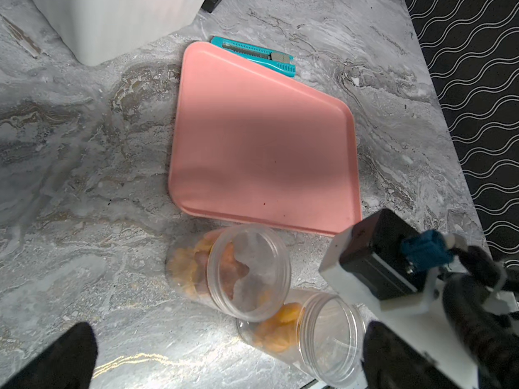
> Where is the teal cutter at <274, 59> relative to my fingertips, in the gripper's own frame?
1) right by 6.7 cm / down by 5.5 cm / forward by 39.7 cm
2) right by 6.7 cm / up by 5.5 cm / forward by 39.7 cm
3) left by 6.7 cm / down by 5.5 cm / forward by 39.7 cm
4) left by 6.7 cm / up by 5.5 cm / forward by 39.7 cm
2
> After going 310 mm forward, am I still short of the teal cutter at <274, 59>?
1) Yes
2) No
1
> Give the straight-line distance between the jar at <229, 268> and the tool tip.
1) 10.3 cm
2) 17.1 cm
1
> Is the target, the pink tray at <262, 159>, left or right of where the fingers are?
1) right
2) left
1
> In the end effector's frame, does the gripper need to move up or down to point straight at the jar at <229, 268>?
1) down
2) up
1
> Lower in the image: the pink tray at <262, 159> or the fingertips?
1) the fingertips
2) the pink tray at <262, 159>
1
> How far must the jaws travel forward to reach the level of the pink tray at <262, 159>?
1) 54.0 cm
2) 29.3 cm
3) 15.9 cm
2
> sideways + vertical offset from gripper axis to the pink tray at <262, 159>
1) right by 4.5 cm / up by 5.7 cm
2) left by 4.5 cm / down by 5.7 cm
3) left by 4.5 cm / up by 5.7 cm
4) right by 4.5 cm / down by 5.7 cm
4
